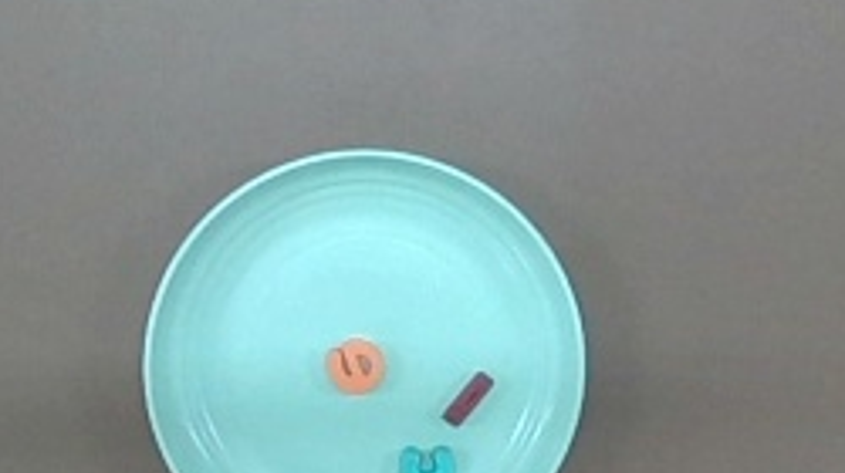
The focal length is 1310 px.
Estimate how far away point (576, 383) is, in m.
0.596
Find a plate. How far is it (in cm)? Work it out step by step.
Location: (366, 366)
Edges: (143, 368), (583, 368)
Span in the image = 583 − 143 = 440 px
Actual span ≈ 19.8 cm
Depth = focal length × actual span ÷ span in the image = 1310 × 19.8 ÷ 440 = 59.0 cm
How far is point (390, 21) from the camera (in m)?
0.596
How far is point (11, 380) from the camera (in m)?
0.605
